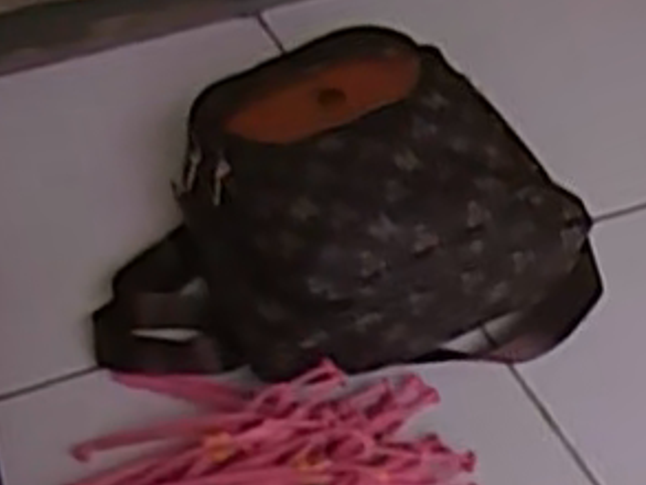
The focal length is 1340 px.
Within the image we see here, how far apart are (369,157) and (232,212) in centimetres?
11.5

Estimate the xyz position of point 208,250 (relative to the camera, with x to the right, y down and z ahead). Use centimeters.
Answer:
(-8.7, 0.6, 101.8)

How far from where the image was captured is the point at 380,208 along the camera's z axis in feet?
3.05

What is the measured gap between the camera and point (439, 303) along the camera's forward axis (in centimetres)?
94.9

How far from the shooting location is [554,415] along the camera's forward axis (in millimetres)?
993

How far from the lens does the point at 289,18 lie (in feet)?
4.31

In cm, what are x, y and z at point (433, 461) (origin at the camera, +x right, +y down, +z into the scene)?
(7.2, 14.6, 91.1)

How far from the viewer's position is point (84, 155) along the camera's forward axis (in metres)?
1.14

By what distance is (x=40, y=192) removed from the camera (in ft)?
3.72

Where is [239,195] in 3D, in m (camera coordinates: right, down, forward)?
(-0.062, -0.035, 0.986)

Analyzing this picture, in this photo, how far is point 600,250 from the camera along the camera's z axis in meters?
1.08

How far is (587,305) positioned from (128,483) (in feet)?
1.27

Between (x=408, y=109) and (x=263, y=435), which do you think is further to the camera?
(x=408, y=109)

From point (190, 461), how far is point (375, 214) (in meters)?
0.21

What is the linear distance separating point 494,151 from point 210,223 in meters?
0.22

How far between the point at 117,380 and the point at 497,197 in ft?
1.00

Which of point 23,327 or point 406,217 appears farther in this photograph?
point 23,327

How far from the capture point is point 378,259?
931mm

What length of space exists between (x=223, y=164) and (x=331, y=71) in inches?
4.28

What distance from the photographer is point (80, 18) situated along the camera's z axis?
122.6 centimetres
